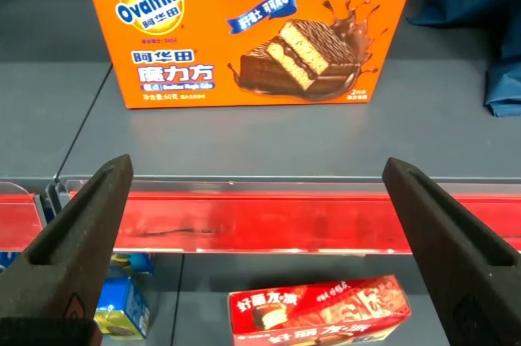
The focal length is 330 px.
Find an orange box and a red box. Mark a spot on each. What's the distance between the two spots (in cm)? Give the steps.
Orange box: pixel (248, 47), depth: about 22.1 cm
Red box: pixel (319, 312), depth: about 46.1 cm
Gap across the image: about 30.0 cm
Depth gap = 46.1 - 22.1 = 24.0 cm
Total distance = sqrt(gap across the image^2 + depth gap^2) = sqrt(30.0^2 + 24.0^2) = 38.4 cm
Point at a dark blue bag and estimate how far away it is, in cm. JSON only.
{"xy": [519, 47], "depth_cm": 25.2}
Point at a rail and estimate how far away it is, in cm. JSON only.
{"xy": [248, 206], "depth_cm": 20.1}
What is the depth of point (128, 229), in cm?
21.1
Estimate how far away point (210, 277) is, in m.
0.600
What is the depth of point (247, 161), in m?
0.218
